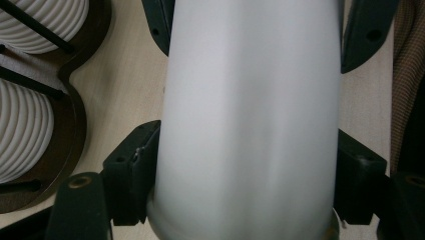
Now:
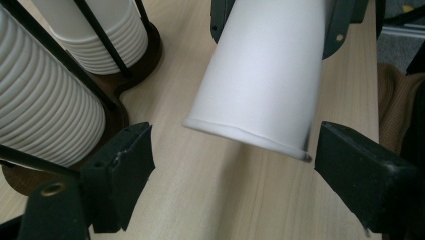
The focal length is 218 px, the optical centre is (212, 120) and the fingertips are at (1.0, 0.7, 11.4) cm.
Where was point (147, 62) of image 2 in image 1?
[93, 29]
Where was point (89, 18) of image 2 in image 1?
out of view
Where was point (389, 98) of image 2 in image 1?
[406, 32]
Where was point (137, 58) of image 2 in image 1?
[77, 26]
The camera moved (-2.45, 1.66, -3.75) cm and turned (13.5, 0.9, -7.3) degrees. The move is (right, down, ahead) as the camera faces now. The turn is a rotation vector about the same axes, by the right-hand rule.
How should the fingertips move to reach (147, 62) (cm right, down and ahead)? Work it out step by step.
Match in image 1: (93, 29)
Lens distortion: small
Corrected for the turn = (93, 29) rotated by (-13.5, -0.9, 7.3) degrees = (106, 71)
Parallax in x = 106 − 147 = -41 px
Pixels from centre = 106 − 212 = -106 px
Depth = (focal length × move right − pixels from centre × move ahead) ÷ parallax = (218 × (-2.45) − (-106) × (-3.75)) ÷ (-41) = (-534.1 − 397.5) ÷ (-41) = -931.6 ÷ (-41) = 22.7 cm
Right of the camera = (x − centre x) × depth ÷ focal length = (147 − 212) × 22.7 ÷ 218 = -6.8 cm
Down from the camera = (y − centre y) × depth ÷ focal length = (62 − 120) × 22.7 ÷ 218 = -6.0 cm
Offset = (right, down, depth) − fingertips = (-6.8, -6.0, 22.7) − (1.0, 0.7, 11.4) = (-7.8, -6.7, 11.3) cm
Is that point where the fingertips would close? no
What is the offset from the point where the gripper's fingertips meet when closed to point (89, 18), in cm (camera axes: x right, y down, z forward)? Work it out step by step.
Match in image 1: out of view, so can't triangulate
Depth ≈ 15.5 cm
Right of the camera = (x − centre x) × depth ÷ focal length = (89 − 212) × 15.5 ÷ 218 = -8.7 cm
Down from the camera = (y − centre y) × depth ÷ focal length = (18 − 120) × 15.5 ÷ 218 = -7.3 cm
Offset = (right, down, depth) − fingertips = (-8.7, -7.3, 15.5) − (1.0, 0.7, 11.4) = (-9.7, -8.0, 4.1) cm
Is that point where the fingertips would close? no
